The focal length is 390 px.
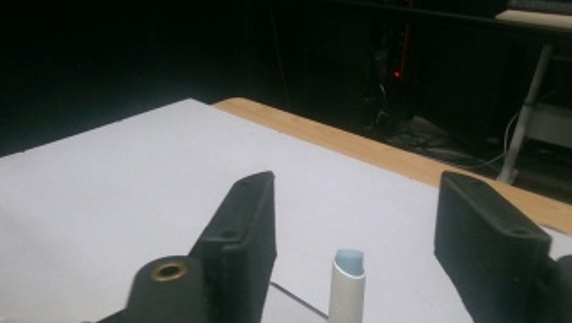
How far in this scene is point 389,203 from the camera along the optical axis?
39.6cm

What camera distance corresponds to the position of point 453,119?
191.2 centimetres

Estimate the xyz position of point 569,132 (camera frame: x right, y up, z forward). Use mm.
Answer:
(1123, 117, 1443)

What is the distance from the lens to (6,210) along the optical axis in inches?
15.32

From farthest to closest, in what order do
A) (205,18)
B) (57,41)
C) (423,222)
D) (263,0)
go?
(263,0)
(205,18)
(57,41)
(423,222)

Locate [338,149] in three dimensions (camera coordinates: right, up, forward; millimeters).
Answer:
(74, 16, 540)

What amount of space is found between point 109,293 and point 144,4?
1.03 meters

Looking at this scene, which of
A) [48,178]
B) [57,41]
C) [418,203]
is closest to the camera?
[418,203]

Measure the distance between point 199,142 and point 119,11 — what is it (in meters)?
0.74

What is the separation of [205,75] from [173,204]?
1.04 meters

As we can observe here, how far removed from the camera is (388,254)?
0.33 meters

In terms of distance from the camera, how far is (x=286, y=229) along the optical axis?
0.36m

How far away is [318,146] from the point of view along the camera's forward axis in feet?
1.68

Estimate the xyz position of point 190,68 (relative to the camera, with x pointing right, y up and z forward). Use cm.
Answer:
(-31.1, 30.7, 131.9)

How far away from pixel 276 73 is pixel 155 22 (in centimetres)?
54.2

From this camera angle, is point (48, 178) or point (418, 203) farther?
point (48, 178)

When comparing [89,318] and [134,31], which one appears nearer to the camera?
[89,318]

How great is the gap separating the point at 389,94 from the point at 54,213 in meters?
1.90

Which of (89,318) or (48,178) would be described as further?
(48,178)

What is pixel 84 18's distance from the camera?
101.3 centimetres

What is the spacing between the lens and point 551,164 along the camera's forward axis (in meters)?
1.83

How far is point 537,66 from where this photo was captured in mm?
1399

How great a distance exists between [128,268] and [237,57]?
48.55 inches
